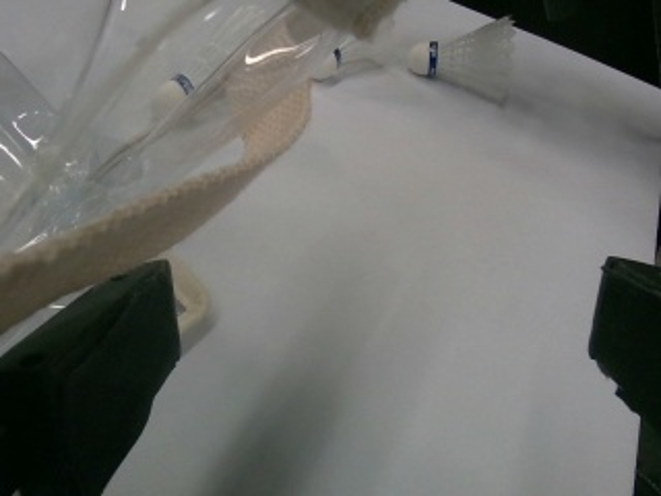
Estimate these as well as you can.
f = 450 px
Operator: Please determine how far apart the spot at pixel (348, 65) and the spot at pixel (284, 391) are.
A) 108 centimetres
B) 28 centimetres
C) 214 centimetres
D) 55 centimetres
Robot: B
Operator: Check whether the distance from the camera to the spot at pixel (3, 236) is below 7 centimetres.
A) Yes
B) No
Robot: B
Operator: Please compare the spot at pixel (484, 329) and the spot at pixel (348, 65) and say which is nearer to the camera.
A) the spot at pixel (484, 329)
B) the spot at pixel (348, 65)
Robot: A
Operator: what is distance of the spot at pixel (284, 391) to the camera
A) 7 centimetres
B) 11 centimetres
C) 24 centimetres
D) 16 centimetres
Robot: D
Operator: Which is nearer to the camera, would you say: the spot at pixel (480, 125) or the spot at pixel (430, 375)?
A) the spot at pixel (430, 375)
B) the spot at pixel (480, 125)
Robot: A
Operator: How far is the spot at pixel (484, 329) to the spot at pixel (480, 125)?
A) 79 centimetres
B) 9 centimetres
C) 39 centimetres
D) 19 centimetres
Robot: D
